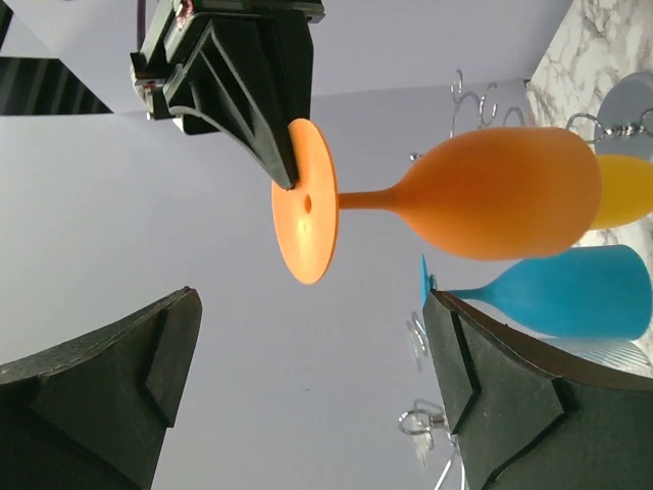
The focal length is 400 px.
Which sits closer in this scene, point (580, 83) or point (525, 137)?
point (525, 137)

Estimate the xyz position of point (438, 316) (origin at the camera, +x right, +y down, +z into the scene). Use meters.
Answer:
(0.038, 0.023, 0.140)

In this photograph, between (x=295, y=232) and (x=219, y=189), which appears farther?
(x=219, y=189)

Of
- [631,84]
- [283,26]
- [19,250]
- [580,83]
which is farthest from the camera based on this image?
[19,250]

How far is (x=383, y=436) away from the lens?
0.670 metres

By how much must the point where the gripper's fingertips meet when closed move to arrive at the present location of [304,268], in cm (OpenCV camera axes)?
(-0.5, -1.0, 4.0)

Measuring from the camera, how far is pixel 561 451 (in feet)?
0.219

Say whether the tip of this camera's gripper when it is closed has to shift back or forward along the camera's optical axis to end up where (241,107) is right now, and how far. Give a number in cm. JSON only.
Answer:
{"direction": "forward", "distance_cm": 5.3}

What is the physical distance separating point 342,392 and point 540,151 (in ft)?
1.920

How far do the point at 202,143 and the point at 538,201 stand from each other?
810 mm

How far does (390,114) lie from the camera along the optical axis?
879 mm

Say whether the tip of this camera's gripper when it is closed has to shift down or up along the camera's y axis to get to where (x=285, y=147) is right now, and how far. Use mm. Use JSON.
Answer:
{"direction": "up", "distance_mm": 67}

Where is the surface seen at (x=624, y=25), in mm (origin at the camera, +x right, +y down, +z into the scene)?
(413, -315, 554)

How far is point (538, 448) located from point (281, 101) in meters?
0.175

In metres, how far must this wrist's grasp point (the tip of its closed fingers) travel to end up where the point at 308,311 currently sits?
0.608

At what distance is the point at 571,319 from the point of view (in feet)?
1.026

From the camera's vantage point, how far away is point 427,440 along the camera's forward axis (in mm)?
434

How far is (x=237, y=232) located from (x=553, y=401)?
0.775m

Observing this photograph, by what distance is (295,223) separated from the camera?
197mm

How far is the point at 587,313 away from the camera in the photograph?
30.8 cm

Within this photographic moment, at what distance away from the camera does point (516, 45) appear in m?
0.799

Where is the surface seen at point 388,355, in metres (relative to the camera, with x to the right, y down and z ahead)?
(0.104, 0.189, 0.714)

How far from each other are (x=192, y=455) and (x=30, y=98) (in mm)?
2366

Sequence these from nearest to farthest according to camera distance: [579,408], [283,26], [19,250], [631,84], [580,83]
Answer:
1. [579,408]
2. [283,26]
3. [631,84]
4. [580,83]
5. [19,250]

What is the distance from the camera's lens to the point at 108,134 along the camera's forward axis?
0.904 m

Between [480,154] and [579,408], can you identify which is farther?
[480,154]

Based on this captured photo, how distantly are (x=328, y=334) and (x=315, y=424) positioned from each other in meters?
0.154
